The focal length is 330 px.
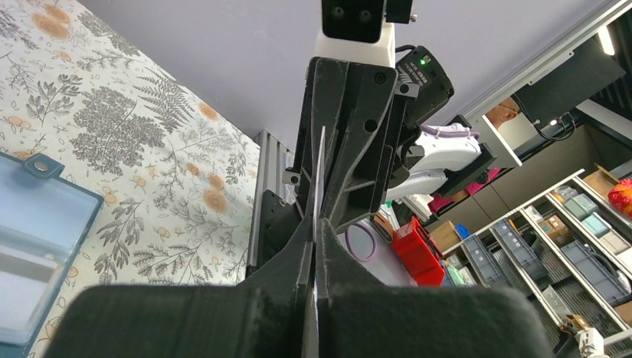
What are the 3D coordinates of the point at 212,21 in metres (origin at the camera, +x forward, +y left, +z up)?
(0.593, 0.186, 0.284)

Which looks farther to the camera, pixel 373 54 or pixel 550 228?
pixel 550 228

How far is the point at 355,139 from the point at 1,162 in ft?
0.93

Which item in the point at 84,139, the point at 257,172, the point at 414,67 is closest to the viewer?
the point at 414,67

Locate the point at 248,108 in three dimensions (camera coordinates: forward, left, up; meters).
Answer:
(0.702, 0.143, 0.149)

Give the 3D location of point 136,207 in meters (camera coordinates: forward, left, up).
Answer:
(0.352, 0.191, -0.030)

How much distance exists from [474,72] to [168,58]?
62.0 centimetres

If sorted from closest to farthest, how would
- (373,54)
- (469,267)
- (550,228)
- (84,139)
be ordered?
(373,54), (84,139), (550,228), (469,267)

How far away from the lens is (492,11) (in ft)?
2.04

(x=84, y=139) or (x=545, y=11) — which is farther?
(x=545, y=11)

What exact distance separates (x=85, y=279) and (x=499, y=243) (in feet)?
13.93

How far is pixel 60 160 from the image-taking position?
0.32 m

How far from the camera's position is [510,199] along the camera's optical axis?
13.973ft

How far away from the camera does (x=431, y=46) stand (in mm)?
647

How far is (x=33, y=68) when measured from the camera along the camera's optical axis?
1.189 feet

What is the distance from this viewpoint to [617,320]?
275.4cm

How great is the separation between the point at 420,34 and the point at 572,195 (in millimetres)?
3889

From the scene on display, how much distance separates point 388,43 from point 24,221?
300 mm

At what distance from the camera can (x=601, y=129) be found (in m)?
3.84

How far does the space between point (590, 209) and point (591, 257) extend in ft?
1.62

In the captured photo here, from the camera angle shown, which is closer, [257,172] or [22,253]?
[22,253]

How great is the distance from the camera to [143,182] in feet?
1.25

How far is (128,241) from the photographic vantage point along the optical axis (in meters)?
0.32
